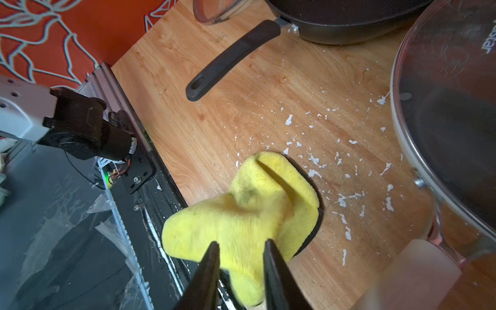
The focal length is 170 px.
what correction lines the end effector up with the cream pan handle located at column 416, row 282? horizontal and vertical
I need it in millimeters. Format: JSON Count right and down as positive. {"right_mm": 130, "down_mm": 53}
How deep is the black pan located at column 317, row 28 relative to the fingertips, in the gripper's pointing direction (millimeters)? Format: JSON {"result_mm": 233}
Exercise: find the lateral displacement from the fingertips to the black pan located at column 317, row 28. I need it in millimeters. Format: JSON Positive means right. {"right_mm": 105}
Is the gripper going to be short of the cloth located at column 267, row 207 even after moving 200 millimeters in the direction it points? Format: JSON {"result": false}
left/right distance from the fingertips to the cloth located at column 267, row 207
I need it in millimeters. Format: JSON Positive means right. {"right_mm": 31}
